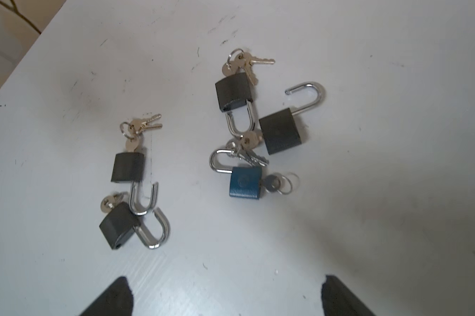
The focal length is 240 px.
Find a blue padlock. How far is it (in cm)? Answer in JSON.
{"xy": [245, 175], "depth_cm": 19.9}
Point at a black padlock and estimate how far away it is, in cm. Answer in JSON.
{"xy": [279, 130], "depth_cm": 20.0}
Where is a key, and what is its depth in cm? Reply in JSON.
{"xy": [142, 125], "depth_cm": 26.0}
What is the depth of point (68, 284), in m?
0.236
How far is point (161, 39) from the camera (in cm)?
29.3
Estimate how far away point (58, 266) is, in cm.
24.6
